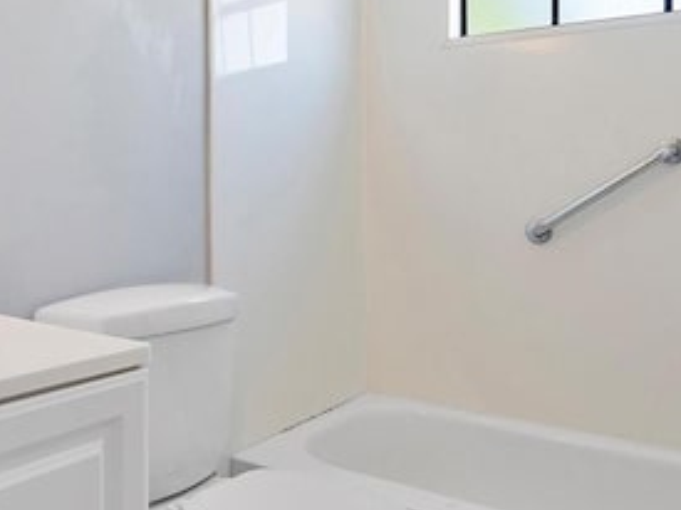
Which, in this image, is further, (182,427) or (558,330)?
(558,330)

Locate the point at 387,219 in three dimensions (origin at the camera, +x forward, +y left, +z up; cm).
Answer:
(257, -14, 13)

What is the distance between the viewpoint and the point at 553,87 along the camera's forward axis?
2292mm

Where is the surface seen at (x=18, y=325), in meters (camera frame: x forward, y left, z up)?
(1.10, 0.50, -0.11)

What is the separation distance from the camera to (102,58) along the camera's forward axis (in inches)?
60.7

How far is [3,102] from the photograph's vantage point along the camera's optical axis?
1.32 meters

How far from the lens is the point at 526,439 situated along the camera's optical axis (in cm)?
229

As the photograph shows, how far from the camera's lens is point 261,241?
2086 millimetres

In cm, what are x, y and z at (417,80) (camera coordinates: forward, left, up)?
(247, -24, 58)

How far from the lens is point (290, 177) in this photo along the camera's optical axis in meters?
2.20

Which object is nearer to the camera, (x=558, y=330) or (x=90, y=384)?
(x=90, y=384)

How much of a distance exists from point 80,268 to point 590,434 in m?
1.55

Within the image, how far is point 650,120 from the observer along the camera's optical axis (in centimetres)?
219

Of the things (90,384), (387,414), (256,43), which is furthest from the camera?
(387,414)

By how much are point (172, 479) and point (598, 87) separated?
159cm

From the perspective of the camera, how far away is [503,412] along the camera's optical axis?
2.45 m

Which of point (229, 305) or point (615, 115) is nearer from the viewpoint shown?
point (229, 305)

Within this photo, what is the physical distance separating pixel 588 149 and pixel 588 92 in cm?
16

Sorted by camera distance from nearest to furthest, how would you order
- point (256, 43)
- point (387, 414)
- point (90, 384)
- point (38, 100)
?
point (90, 384)
point (38, 100)
point (256, 43)
point (387, 414)

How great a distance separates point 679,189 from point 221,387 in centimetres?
137

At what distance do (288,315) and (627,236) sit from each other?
3.19ft

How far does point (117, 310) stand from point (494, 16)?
166 cm

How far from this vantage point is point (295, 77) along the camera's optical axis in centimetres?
220
